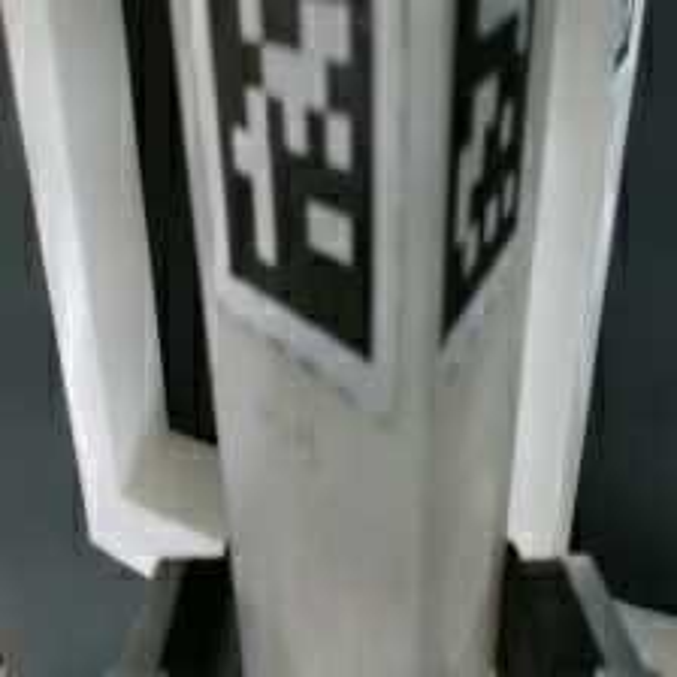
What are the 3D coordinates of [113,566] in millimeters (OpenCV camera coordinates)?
(-124, 71, 260)

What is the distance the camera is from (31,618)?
0.30m

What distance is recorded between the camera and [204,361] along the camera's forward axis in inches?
7.85

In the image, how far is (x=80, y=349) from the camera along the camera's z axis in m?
0.18

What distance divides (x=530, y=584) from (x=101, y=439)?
0.16 m

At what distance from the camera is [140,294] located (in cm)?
19.5

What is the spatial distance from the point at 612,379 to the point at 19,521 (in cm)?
31.0

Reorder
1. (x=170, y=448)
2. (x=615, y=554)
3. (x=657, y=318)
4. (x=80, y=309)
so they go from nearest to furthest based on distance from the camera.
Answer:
(x=657, y=318) → (x=615, y=554) → (x=80, y=309) → (x=170, y=448)

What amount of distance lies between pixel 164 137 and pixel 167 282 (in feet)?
0.11

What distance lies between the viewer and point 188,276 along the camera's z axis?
191mm

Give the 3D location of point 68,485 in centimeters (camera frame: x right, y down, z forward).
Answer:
(-14.7, 4.6, 25.6)

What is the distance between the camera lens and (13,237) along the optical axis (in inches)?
8.86

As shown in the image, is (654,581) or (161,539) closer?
(654,581)

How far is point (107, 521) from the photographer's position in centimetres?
19.9

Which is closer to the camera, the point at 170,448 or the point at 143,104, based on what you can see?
the point at 143,104

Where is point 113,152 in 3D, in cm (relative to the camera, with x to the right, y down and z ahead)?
(-8.6, -3.8, 17.8)

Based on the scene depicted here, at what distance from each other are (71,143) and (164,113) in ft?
0.10

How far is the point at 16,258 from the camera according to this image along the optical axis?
0.748ft

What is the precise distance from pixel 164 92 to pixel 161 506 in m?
0.09

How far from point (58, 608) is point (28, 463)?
0.06m

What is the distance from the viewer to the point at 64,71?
16.1 cm

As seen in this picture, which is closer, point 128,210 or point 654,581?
point 654,581

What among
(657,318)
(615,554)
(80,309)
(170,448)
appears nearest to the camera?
(657,318)
